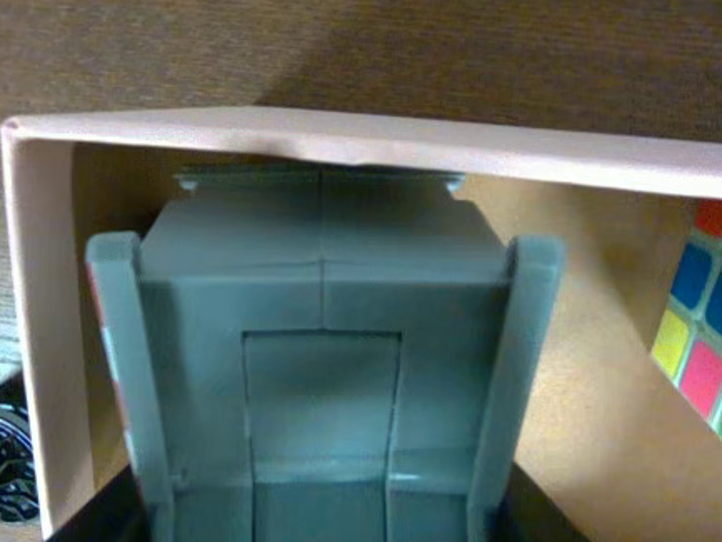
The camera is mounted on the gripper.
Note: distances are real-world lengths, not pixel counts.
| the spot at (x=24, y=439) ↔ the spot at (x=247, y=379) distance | 161 millimetres |
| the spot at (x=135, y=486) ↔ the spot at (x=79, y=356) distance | 24 millimetres |
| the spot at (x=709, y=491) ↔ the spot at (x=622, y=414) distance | 38 millimetres |
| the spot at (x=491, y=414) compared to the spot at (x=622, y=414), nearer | The spot at (x=491, y=414) |
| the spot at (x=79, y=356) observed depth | 83 millimetres |
